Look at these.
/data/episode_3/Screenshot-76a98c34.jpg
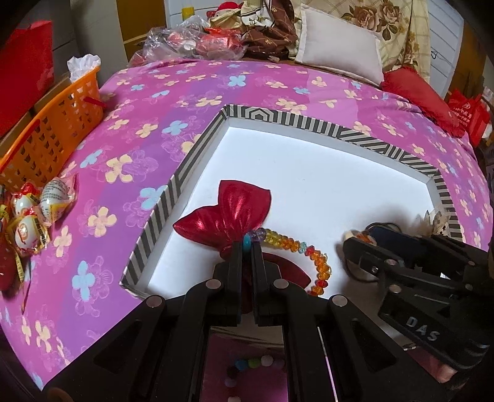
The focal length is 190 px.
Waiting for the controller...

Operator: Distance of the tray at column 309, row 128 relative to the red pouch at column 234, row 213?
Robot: 147 millimeters
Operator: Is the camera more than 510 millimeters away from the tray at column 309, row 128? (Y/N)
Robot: N
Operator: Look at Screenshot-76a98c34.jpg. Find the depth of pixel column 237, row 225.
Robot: 142 millimeters
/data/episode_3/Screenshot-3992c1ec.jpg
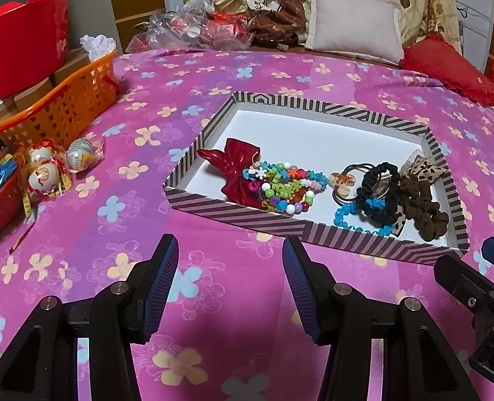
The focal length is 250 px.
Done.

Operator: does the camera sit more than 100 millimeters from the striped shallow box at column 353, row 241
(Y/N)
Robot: Y
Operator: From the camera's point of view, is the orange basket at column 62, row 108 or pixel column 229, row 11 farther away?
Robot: pixel column 229, row 11
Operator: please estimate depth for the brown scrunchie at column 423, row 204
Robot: 236 millimeters
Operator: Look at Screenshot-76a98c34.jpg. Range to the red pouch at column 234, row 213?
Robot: 146 millimeters
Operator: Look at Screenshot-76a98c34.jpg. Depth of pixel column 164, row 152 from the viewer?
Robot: 219 millimeters
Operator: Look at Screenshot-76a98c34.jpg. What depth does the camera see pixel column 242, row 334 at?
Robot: 115 millimeters
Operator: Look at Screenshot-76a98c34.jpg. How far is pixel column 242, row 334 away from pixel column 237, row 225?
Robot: 83 millimeters
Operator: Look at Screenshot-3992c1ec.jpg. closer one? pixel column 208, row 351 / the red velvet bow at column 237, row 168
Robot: pixel column 208, row 351
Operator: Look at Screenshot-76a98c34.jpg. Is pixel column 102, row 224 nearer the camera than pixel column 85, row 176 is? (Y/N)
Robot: Y
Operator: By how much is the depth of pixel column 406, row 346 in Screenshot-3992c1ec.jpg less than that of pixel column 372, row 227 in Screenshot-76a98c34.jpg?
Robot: 104 millimeters
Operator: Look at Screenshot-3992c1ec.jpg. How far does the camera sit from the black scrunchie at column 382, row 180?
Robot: 251 millimeters
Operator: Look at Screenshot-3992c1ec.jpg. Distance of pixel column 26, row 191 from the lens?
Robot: 254 millimeters
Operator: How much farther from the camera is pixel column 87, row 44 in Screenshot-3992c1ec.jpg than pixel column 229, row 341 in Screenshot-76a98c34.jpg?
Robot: 264 millimeters
